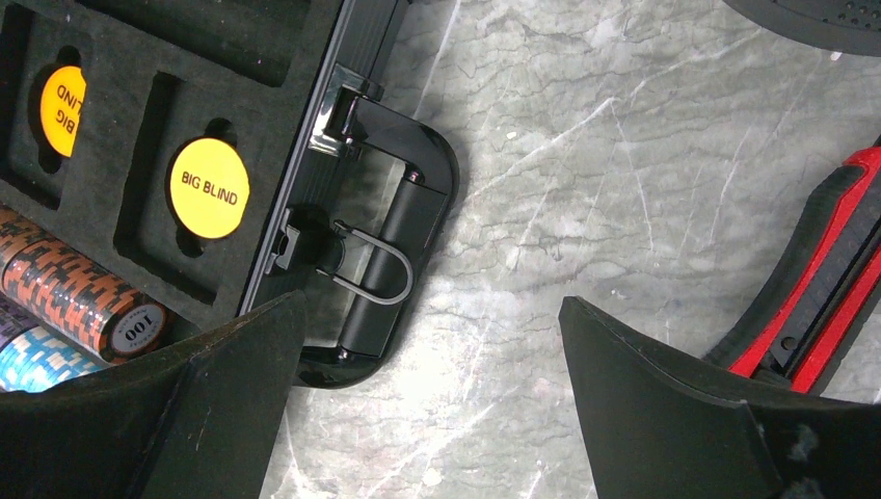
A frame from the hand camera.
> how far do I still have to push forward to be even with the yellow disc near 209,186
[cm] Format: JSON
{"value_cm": 7.9}
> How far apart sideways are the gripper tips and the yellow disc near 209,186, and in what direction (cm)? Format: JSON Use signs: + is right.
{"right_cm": -11.0}
